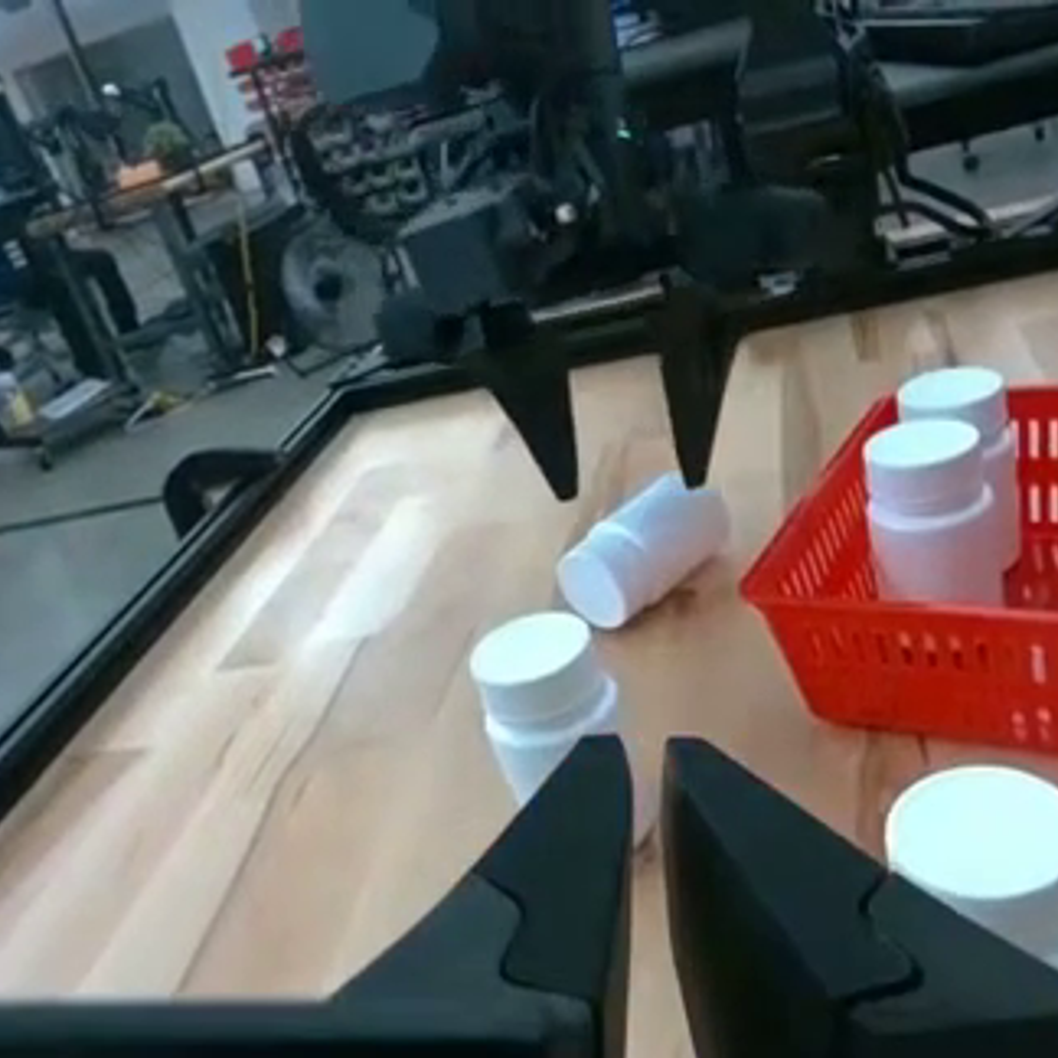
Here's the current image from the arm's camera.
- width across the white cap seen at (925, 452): 35 millimetres
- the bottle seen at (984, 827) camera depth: 194 millimetres
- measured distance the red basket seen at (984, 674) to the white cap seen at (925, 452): 74 millimetres
